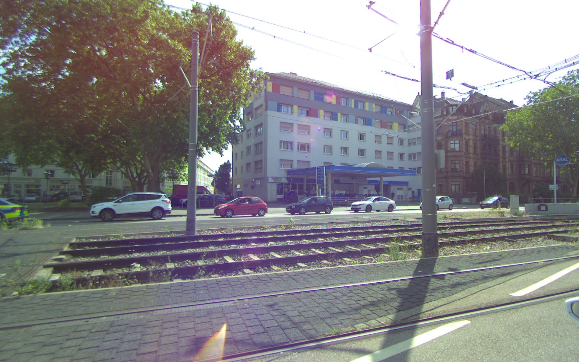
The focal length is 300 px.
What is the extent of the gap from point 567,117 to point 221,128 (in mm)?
54755

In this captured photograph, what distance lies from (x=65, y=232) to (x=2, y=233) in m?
1.87

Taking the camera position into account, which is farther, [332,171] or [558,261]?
[332,171]

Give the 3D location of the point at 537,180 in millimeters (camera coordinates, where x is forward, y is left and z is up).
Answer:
(61936, -51370, 594)

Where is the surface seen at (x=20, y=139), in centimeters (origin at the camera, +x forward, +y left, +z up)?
(2146, 1960, 302)

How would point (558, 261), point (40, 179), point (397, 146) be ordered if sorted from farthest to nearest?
1. point (40, 179)
2. point (397, 146)
3. point (558, 261)

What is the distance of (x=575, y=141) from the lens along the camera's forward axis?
43.4 meters

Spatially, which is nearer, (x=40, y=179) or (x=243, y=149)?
(x=243, y=149)

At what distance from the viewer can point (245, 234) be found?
11.0 m

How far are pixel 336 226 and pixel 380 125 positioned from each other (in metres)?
47.9

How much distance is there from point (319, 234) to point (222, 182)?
2285 inches

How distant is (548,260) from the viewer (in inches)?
252

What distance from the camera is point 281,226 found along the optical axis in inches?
537

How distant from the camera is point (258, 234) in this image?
36.9 feet

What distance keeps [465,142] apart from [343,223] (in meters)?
51.2

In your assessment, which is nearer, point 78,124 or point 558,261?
point 558,261

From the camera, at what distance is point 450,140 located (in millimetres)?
53746

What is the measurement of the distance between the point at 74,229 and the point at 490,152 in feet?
216

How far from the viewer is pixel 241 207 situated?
20833 millimetres

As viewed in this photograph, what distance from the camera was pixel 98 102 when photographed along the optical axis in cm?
3047

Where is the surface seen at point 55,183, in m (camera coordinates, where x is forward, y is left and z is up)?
(65.61, 52.27, -0.06)

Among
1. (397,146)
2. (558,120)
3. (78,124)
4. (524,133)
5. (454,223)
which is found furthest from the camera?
(397,146)

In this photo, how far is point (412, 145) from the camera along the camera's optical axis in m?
59.0
